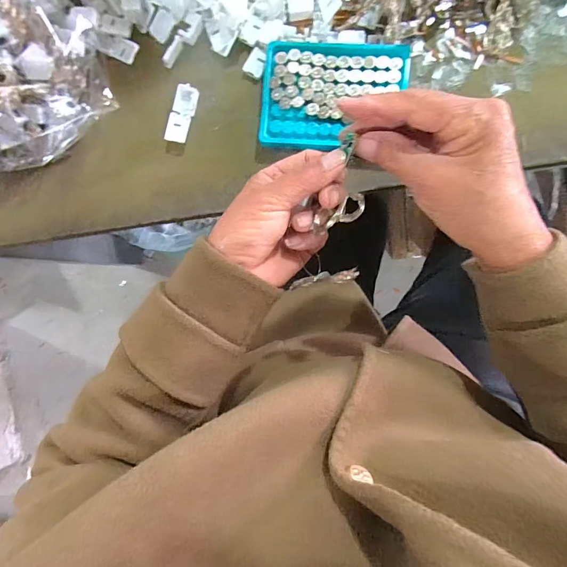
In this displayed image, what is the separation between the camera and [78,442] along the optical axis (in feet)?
0.863

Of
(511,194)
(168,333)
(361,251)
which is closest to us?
(511,194)

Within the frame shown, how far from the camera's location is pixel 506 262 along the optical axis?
22.3 cm

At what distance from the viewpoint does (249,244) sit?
249mm

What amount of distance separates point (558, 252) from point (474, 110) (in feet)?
0.317

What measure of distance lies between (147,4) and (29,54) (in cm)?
11.7

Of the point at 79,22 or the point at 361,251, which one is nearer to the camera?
the point at 79,22

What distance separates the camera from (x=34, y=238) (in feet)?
1.248

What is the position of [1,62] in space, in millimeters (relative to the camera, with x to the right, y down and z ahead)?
(-240, -188, 315)

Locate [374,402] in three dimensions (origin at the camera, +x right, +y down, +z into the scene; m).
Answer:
(0.059, 0.077, 0.241)

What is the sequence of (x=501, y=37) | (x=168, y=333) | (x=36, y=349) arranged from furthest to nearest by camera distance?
(x=36, y=349) > (x=501, y=37) > (x=168, y=333)

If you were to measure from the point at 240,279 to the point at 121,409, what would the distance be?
0.412 feet

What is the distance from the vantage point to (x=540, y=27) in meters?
0.336

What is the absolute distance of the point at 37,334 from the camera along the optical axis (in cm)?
113.1

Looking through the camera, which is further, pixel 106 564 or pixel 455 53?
pixel 455 53

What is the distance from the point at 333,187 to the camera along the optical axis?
9.71 inches

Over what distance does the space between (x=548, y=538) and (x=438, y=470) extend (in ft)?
0.165

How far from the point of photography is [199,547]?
17.0 centimetres

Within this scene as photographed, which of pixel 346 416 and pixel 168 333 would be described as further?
pixel 168 333

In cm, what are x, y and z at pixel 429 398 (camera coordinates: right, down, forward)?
(10.2, 8.1, 26.0)

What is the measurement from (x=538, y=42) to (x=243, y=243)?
1.101 ft

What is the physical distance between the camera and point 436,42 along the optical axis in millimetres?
345

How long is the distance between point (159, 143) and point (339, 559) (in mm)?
367
